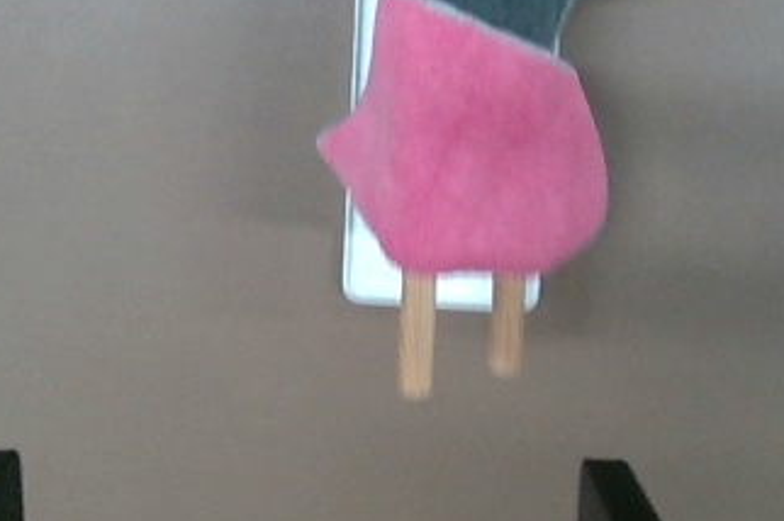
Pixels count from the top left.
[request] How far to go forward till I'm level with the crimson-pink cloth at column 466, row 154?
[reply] Depth-wise, along the approach, the crimson-pink cloth at column 466, row 154 lies in front of the fingers by 0.214 m.
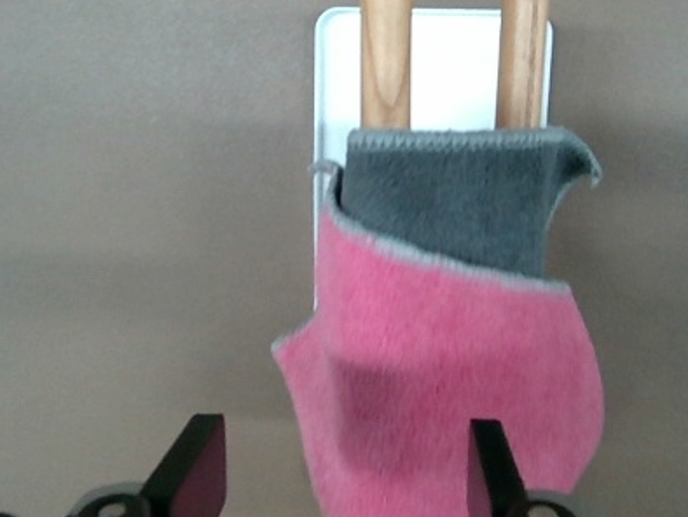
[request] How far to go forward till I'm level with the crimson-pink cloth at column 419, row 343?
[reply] Depth-wise, along the approach, the crimson-pink cloth at column 419, row 343 lies in front of the fingers by 0.033 m.
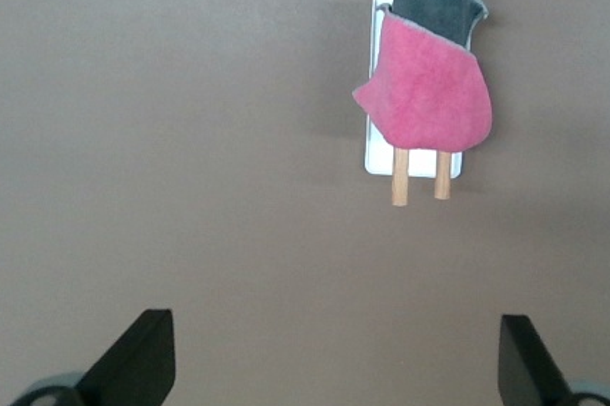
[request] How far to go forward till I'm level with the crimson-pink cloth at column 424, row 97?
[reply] Depth-wise, along the approach, the crimson-pink cloth at column 424, row 97 lies in front of the fingers by 0.321 m.
